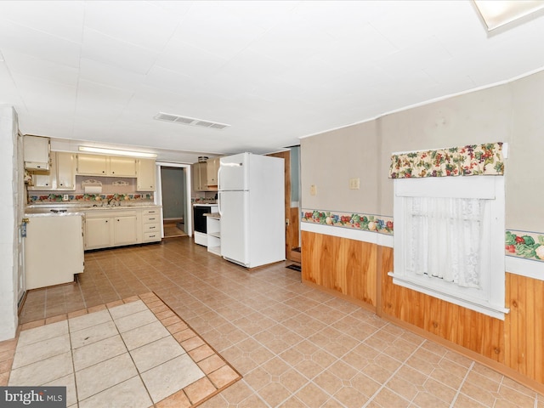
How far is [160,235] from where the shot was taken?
249 inches

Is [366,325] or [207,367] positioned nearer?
[207,367]

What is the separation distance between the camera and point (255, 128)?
10.5ft

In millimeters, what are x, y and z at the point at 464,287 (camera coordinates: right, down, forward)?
(1587, 690, 2053)

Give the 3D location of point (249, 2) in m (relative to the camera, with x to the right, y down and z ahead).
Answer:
(-0.10, -0.86, 1.06)

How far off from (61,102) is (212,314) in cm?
250

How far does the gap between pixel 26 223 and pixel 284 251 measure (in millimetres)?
3787

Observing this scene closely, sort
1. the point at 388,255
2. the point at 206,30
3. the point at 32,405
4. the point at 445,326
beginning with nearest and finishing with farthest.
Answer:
the point at 206,30
the point at 32,405
the point at 445,326
the point at 388,255

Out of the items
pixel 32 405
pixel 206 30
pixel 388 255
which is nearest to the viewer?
pixel 206 30

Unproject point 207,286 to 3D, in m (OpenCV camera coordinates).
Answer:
(-0.91, 1.16, 3.53)

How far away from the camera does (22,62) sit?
152 centimetres

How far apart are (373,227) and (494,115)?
4.58 ft

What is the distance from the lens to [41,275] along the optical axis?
3420mm

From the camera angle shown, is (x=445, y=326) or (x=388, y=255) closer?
(x=445, y=326)

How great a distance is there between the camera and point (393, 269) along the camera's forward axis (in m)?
2.53

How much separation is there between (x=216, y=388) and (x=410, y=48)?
8.02ft

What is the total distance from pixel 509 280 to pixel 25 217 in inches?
204

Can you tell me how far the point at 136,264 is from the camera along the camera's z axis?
14.9ft

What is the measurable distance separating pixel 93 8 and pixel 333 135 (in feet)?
8.61

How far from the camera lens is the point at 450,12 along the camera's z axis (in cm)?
113

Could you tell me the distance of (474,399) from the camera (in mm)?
1617

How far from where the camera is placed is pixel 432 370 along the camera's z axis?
1884 millimetres

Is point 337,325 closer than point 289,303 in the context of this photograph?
Yes
